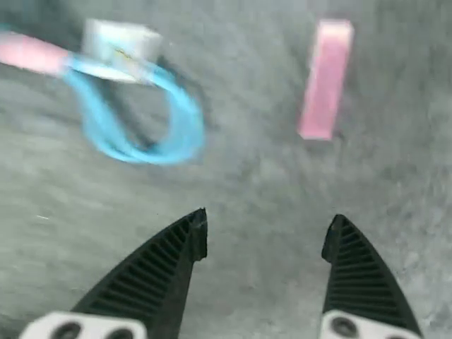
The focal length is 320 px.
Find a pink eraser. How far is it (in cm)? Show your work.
Position in the image: (325, 78)
Edges: (315, 138), (337, 19)
Size in the image = √((337 - 315)² + (138 - 19)²) = 121 px
Real size ≈ 6.5 cm
Distance = focal length × real size / size in the image = 320 × 6.5 / 121 = 17.2 cm
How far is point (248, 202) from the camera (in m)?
0.208
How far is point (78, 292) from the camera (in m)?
0.233
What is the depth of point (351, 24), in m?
0.175
